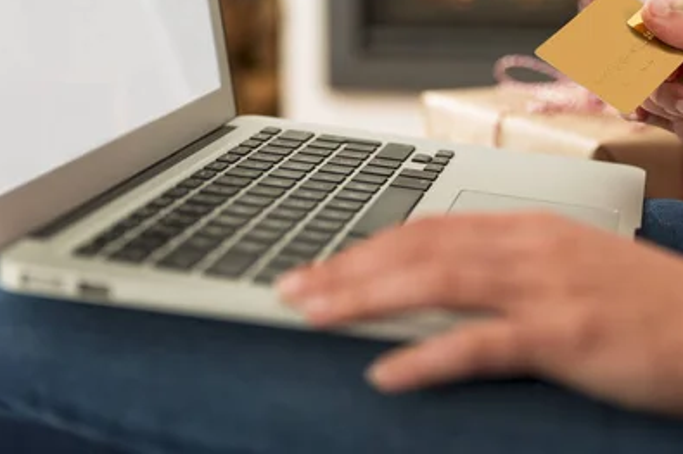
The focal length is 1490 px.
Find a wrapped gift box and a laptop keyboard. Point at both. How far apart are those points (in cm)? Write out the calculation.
Wrapped gift box: at (619, 137), depth ≈ 116.1 cm
Laptop keyboard: at (272, 208), depth ≈ 78.7 cm
Gap across the image ≈ 22.3 cm
Depth gap = 116.1 − 78.7 = 37.4 cm
Total distance = √(gap across the image² + depth gap²) = √(22.3² + 37.4²) = 43.5 cm
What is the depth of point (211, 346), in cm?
71.4
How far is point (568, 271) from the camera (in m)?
0.690
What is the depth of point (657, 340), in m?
0.681
